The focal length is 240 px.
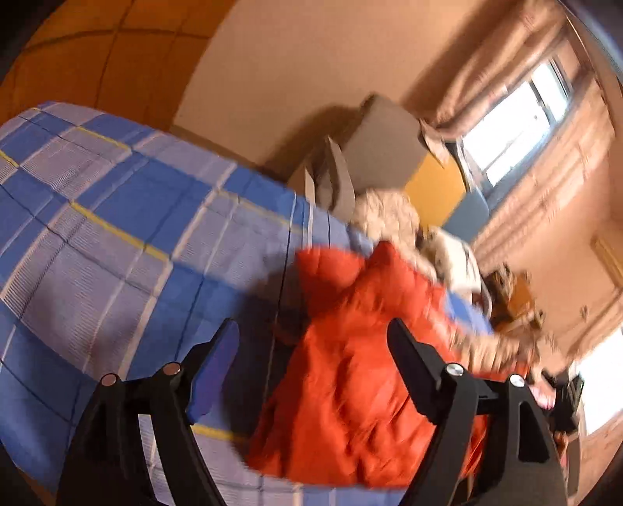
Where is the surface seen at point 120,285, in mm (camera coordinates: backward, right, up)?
(-176, -179, -22)

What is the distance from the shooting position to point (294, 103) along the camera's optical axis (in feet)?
3.633

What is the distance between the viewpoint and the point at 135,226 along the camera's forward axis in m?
0.219

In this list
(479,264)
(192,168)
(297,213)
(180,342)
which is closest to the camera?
(180,342)

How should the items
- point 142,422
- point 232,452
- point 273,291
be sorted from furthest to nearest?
point 273,291 → point 232,452 → point 142,422

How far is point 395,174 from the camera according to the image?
42.27 inches

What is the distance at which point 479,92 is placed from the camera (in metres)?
0.783

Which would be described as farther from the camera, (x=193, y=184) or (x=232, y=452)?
(x=193, y=184)

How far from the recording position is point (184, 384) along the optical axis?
6.5 centimetres

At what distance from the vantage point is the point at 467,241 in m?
1.393

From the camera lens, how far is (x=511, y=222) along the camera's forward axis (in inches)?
52.80

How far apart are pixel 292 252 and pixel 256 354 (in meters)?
0.168

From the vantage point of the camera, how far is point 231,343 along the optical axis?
0.325 ft

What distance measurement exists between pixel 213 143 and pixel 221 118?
16.7cm

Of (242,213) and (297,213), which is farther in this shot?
(297,213)

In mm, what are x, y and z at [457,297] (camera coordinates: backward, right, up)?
(-725, 513, -124)

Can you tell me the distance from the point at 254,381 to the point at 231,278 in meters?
0.117

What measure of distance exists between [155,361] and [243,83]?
1369 millimetres

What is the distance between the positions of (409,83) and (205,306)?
1442 millimetres

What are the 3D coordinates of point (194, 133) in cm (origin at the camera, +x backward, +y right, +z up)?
(-119.0, -70.2, 77.8)

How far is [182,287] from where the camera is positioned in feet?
0.718

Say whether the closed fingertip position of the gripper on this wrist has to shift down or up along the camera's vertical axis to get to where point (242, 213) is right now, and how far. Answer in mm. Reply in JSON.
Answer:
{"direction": "up", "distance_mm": 107}

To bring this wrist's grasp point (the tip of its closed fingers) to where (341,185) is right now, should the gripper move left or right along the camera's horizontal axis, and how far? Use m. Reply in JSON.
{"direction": "right", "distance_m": 0.096}

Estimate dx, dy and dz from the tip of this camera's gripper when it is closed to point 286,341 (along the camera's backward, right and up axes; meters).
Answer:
(-0.125, -0.026, -0.053)

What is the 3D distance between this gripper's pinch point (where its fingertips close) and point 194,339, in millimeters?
130

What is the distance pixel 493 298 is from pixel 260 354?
2.349 metres
